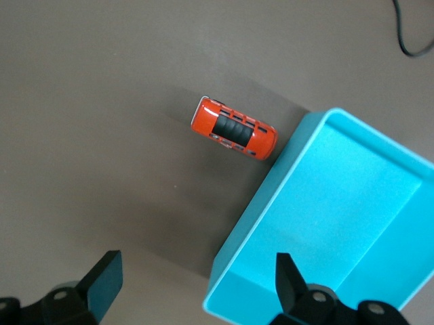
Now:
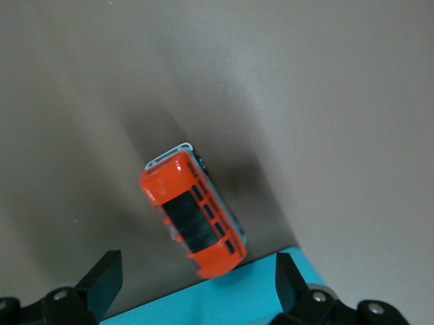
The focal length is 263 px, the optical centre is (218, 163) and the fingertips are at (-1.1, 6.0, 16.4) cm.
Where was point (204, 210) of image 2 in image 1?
[234, 118]
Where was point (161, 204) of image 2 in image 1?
[211, 132]
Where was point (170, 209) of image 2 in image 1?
[217, 131]
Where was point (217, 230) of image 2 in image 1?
[249, 124]
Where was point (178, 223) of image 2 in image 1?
[226, 136]
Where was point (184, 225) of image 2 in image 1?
[230, 134]
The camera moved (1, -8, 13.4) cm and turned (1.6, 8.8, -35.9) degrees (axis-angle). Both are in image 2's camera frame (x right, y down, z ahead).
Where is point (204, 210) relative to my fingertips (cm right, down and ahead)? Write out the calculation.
Same point in image 1: (234, 118)
Lens distortion: small
Corrected for the turn = (234, 118) rotated by (-1.6, -8.8, 35.9) degrees = (217, 131)
Parallax in y = 131 − 210 = -79 px
Pixels from centre = 131 − 163 = -32 px
Depth = (focal length × move down − pixels from centre × move ahead) ÷ parallax = (263 × (-8) − (-32) × 13.4) ÷ (-79) = (-2104 − (-428.8)) ÷ (-79) = -1675.2 ÷ (-79) = 21.2 cm
Right of the camera = (x − centre x) × depth ÷ focal length = (204 − 218) × 21.2 ÷ 263 = -1.1 cm
Down from the camera = (y − centre y) × depth ÷ focal length = (210 − 163) × 21.2 ÷ 263 = 3.8 cm
From the fingertips = (right, down, depth) − fingertips = (-1.1, 3.8, 21.2) − (-1.1, 6.0, 16.4) = (0.0, -2.2, 4.8) cm
Is that point where the fingertips would close? no
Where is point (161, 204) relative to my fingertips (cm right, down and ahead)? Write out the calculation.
Same point in image 1: (211, 132)
Lens distortion: small
Corrected for the turn = (211, 132) rotated by (-1.6, -8.8, 35.9) degrees = (190, 128)
Parallax in y = 128 − 204 = -76 px
Pixels from centre = 128 − 163 = -35 px
Depth = (focal length × move down − pixels from centre × move ahead) ÷ parallax = (263 × (-8) − (-35) × 13.4) ÷ (-76) = (-2104 − (-469)) ÷ (-76) = -1635 ÷ (-76) = 21.5 cm
Right of the camera = (x − centre x) × depth ÷ focal length = (161 − 218) × 21.5 ÷ 263 = -4.7 cm
Down from the camera = (y − centre y) × depth ÷ focal length = (204 − 163) × 21.5 ÷ 263 = 3.4 cm
From the fingertips = (right, down, depth) − fingertips = (-4.7, 3.4, 21.5) − (-1.1, 6.0, 16.4) = (-3.6, -2.6, 5.1) cm
Is that point where the fingertips would close? no
